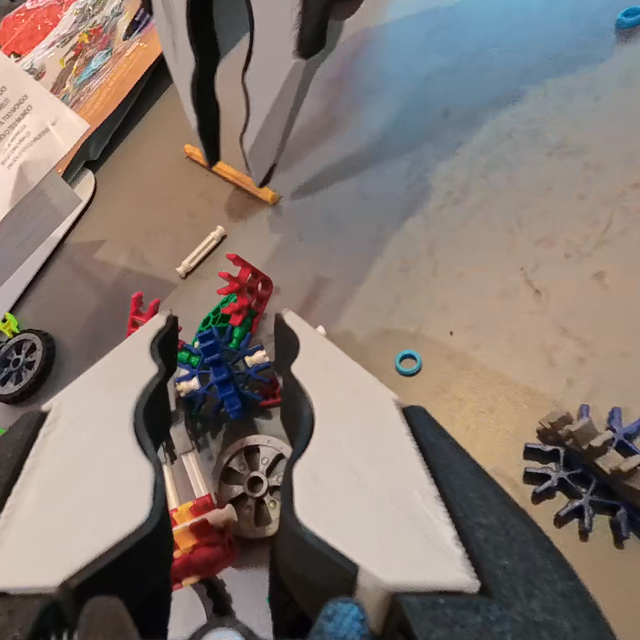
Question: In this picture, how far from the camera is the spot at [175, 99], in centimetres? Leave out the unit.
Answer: 32.3

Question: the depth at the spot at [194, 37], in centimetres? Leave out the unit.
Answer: 18.5

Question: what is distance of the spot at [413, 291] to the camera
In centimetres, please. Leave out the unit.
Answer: 19.7

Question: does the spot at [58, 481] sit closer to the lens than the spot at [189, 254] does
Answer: yes

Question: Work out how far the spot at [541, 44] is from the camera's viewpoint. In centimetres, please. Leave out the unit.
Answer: 24.8

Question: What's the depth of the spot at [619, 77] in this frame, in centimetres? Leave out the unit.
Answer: 22.5

